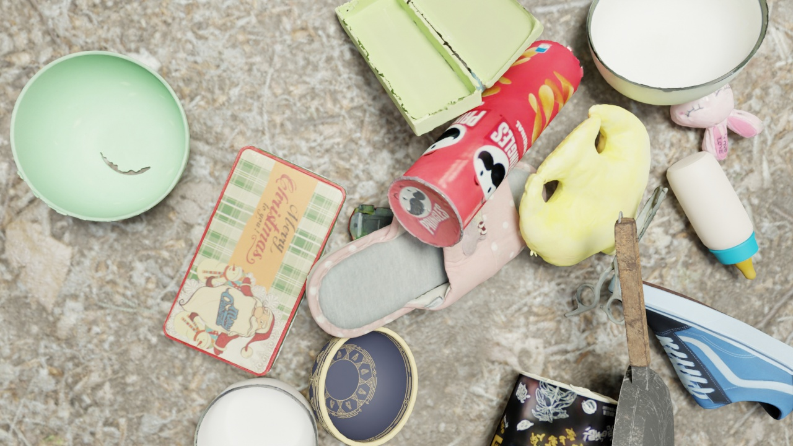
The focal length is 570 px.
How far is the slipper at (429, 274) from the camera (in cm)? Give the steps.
Edge pixels: (309, 310), (518, 219)
True size parallel to the image plane ≈ 21.6 cm
Apparent size = √((518 − 309)² + (310 − 219)²) = 228 px
Depth = focal length × true size / apparent size = 570 × 21.6 / 228 = 54.0 cm
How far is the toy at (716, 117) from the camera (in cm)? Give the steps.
Edge pixels: (673, 105), (722, 160)
True size parallel to the image plane ≈ 7.7 cm
Apparent size = √((722 − 673)² + (160 − 105)²) = 74 px
Depth = focal length × true size / apparent size = 570 × 7.7 / 74 = 59.3 cm
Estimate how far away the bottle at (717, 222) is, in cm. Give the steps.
Edge pixels: (685, 157), (752, 279)
True size parallel to the image plane ≈ 14.6 cm
Apparent size = √((752 − 685)² + (279 − 157)²) = 139 px
Depth = focal length × true size / apparent size = 570 × 14.6 / 139 = 59.9 cm
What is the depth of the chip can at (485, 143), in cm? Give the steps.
Edge pixels: (578, 59), (407, 231)
True size parallel to the image plane ≈ 21.9 cm
Apparent size = √((578 − 407)² + (231 − 59)²) = 243 px
Depth = focal length × true size / apparent size = 570 × 21.9 / 243 = 51.4 cm
